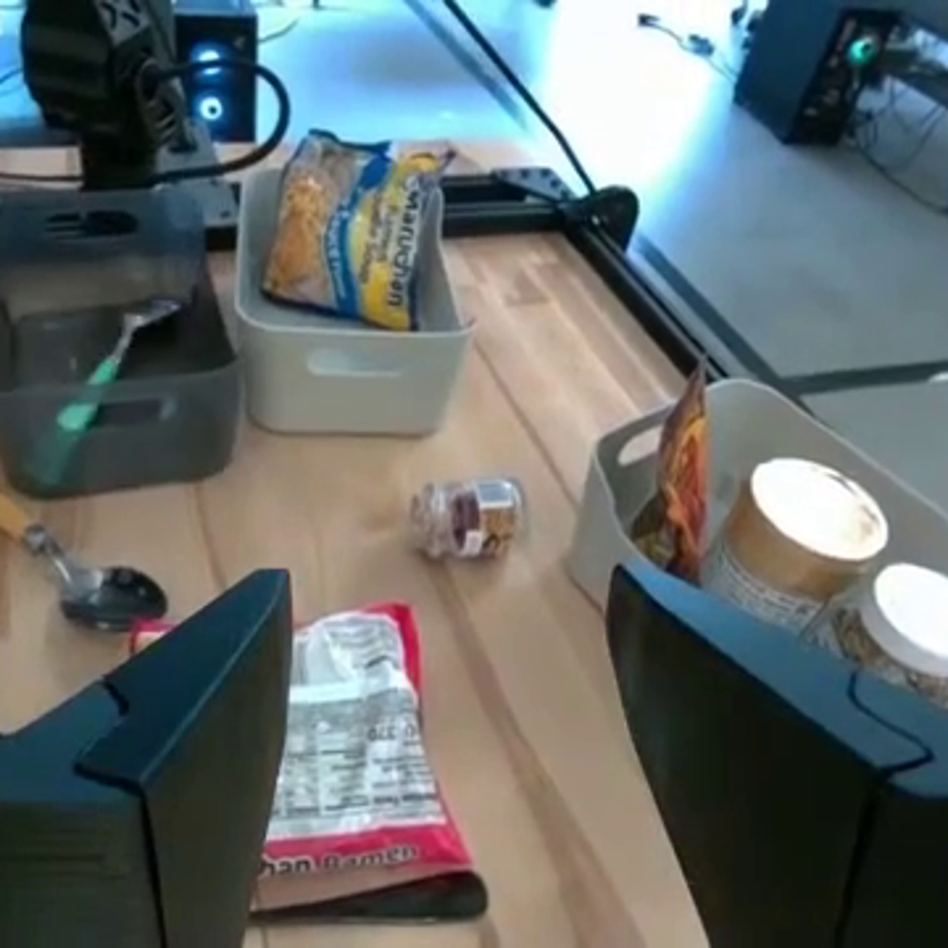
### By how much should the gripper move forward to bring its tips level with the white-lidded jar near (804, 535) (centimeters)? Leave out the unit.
21.8

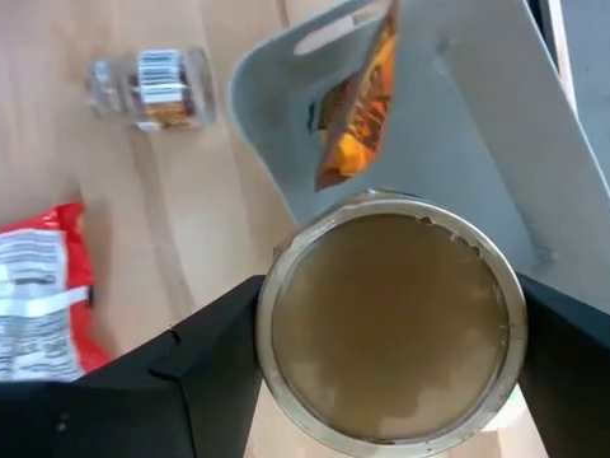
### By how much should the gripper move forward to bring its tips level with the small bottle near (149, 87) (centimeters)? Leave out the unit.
11.6

